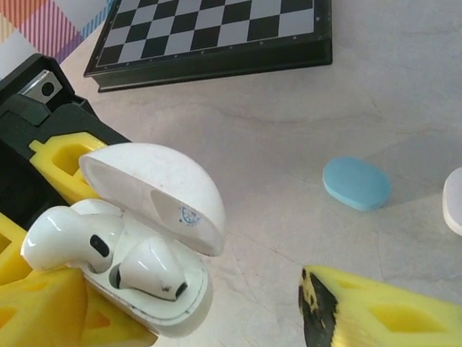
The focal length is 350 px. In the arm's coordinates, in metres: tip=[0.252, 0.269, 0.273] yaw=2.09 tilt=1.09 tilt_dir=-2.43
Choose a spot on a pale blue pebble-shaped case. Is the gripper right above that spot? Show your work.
Pale blue pebble-shaped case: pixel (354, 181)
Going straight down, the gripper lands at: (190, 284)
Offset right in the image ≈ 0.080 m
Offset up in the image ≈ 0.135 m
Image right, in the arm's axes = (cos(yaw), sin(yaw)) = (cos(2.09), sin(2.09)) = (-0.496, 0.868)
Image up, in the arm's axes = (-sin(yaw), cos(yaw)) = (-0.868, -0.496)
Move = offset right × image right + offset up × image up = 0.080 × (-0.496, 0.868) + 0.135 × (-0.868, -0.496) = (-0.157, 0.002) m
Target = tip + move = (0.252, 0.269) + (-0.157, 0.002) = (0.095, 0.271) m
Length of the move = √((-0.157)² + 0.002²) = 0.157 m
Lined up (within 0.02 m)? 0.157 ≥ 0.02, so no
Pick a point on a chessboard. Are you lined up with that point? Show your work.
Chessboard: pixel (259, 17)
Going straight down, the gripper lands at: (190, 284)
Offset right in the image ≈ 0.026 m
Offset up in the image ≈ 0.379 m
Image right, in the arm's axes = (cos(yaw), sin(yaw)) = (cos(2.09), sin(2.09)) = (-0.496, 0.868)
Image up, in the arm's axes = (-sin(yaw), cos(yaw)) = (-0.868, -0.496)
Move = offset right × image right + offset up × image up = 0.026 × (-0.496, 0.868) + 0.379 × (-0.868, -0.496) = (-0.342, -0.165) m
Target = tip + move = (0.252, 0.269) + (-0.342, -0.165) = (-0.090, 0.104) m
Length of the move = √((-0.342)² + (-0.165)²) = 0.380 m
Lined up (within 0.02 m)? 0.380 ≥ 0.02, so no
